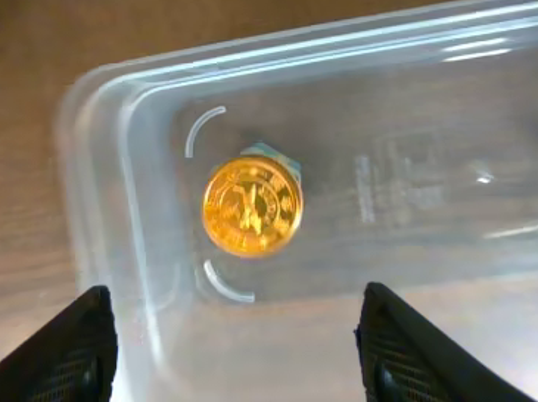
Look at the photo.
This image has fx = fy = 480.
Tell me how far into the scene the gold-capped jar sits, measured from the camera. Answer in meters. Reply in plain English.
Estimated at 0.188 metres.
How far left or right of the fingertips is the gold-capped jar? Answer in meters. Reply in plain English.
I'd say 0.004 metres to the right.
